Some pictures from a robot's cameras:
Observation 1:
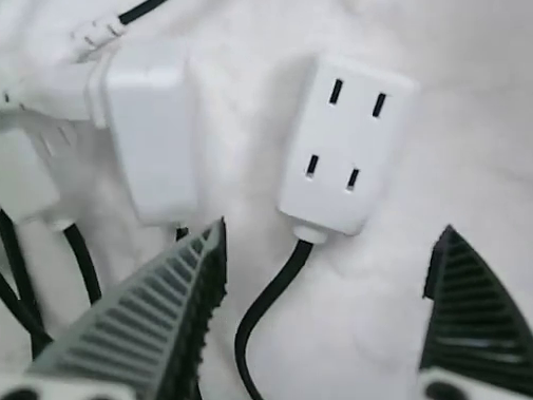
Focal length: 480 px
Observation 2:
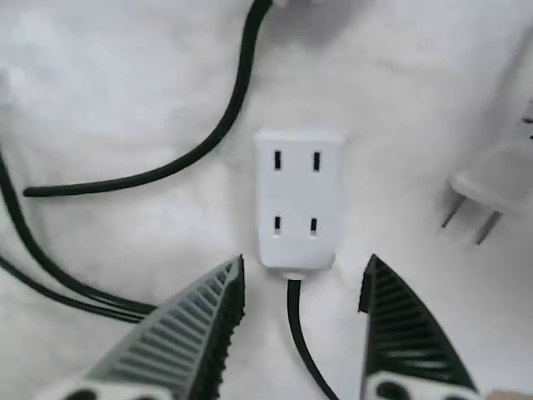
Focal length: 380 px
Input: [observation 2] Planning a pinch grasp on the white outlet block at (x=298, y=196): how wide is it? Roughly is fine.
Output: Just about 3 centimeters.
